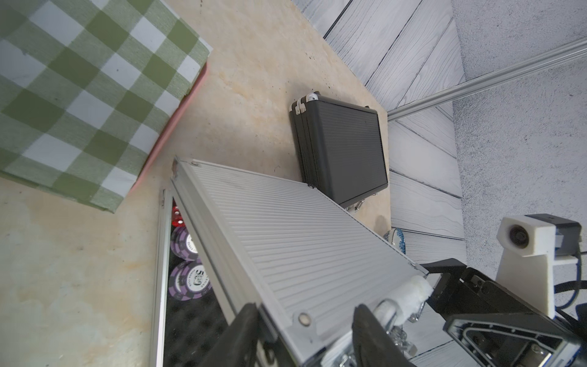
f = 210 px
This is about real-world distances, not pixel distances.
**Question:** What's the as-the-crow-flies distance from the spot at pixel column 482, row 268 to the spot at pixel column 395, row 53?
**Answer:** A string stretched from the spot at pixel column 482, row 268 to the spot at pixel column 395, row 53 would measure 62.9 centimetres.

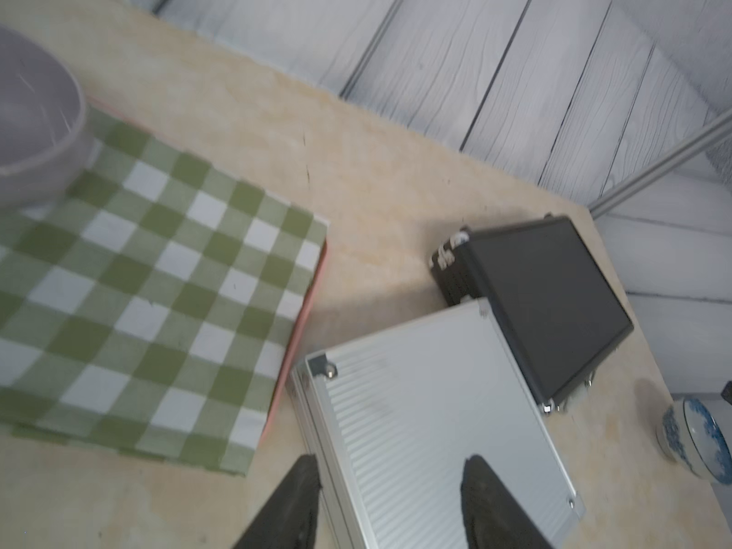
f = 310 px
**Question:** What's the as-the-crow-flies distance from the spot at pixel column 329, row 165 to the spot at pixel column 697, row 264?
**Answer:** A string stretched from the spot at pixel column 329, row 165 to the spot at pixel column 697, row 264 would measure 72.7 centimetres.

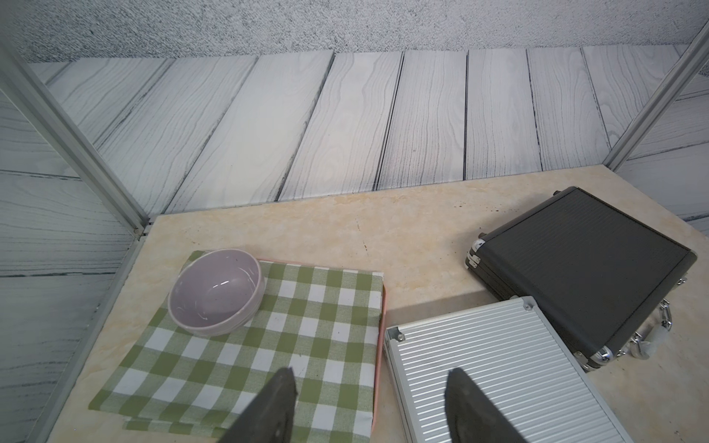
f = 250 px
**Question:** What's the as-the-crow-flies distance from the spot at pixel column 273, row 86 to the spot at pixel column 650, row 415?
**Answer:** A string stretched from the spot at pixel column 273, row 86 to the spot at pixel column 650, row 415 would measure 68.1 centimetres.

